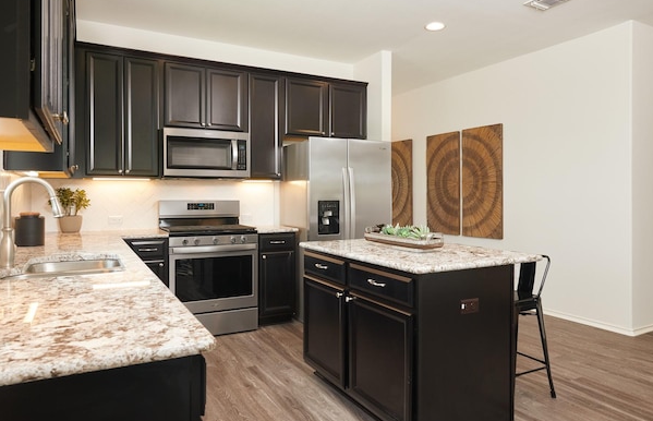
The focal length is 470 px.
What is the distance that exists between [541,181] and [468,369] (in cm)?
313

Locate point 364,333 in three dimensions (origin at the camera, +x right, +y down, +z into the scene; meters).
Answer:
(0.20, 0.65, 2.48)

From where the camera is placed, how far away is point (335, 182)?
4.43m

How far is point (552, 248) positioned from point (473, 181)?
1.19 metres

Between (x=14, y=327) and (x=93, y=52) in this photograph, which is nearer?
(x=14, y=327)

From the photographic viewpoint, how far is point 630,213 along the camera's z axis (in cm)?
404

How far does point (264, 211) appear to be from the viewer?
500cm

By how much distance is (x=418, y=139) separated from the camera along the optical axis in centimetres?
635

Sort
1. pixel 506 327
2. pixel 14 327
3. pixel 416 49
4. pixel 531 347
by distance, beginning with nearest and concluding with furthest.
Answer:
pixel 14 327 < pixel 506 327 < pixel 531 347 < pixel 416 49

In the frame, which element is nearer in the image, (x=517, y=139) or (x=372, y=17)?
(x=372, y=17)

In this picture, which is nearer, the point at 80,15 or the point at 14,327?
the point at 14,327

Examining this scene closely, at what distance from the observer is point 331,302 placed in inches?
109

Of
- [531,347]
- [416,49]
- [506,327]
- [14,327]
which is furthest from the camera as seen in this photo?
[416,49]

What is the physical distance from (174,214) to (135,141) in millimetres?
779

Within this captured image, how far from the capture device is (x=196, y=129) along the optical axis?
427 cm

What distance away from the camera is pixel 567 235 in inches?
179

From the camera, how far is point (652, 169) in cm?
421

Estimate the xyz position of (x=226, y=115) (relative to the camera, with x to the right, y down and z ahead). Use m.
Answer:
(-0.94, -0.90, 4.39)

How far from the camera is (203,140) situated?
14.0 ft

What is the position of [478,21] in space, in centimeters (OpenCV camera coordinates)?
(130, -162, 400)

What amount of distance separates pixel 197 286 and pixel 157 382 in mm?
3109

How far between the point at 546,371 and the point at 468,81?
3.66 meters

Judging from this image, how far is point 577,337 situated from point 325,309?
2.45 m
